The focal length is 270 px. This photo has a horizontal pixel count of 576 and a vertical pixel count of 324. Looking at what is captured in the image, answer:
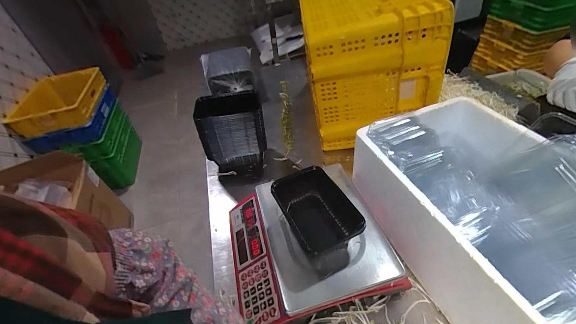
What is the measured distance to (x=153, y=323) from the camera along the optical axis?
0.803ft

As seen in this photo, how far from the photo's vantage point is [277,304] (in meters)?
0.477

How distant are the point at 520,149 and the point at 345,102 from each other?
386mm

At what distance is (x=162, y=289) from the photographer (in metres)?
0.360

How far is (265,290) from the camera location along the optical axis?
0.508 meters

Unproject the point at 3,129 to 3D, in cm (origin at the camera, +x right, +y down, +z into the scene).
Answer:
(-150.5, -17.1, 143.0)

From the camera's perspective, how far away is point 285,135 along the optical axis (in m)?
0.936

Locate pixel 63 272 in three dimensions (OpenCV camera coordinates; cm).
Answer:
(-18.5, 9.0, 22.3)

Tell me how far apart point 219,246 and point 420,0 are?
749 mm

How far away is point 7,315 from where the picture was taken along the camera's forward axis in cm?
17.6

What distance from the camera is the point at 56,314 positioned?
7.80 inches

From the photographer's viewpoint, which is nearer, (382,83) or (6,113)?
(382,83)

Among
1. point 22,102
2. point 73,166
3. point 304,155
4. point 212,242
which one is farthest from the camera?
point 22,102

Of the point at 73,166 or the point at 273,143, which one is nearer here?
the point at 273,143

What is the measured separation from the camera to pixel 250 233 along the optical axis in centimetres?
61.0

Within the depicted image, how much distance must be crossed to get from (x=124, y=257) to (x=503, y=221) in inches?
25.13

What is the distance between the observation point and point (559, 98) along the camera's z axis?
0.634 metres

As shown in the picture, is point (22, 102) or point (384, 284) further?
point (22, 102)

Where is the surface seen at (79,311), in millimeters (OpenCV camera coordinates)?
(-163, 117, 211)

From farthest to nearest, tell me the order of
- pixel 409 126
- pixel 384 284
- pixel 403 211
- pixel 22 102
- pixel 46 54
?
pixel 46 54 → pixel 22 102 → pixel 409 126 → pixel 403 211 → pixel 384 284

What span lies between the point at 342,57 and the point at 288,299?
0.525 meters

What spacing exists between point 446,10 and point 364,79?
0.211 m

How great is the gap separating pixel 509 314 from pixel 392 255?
0.179 metres
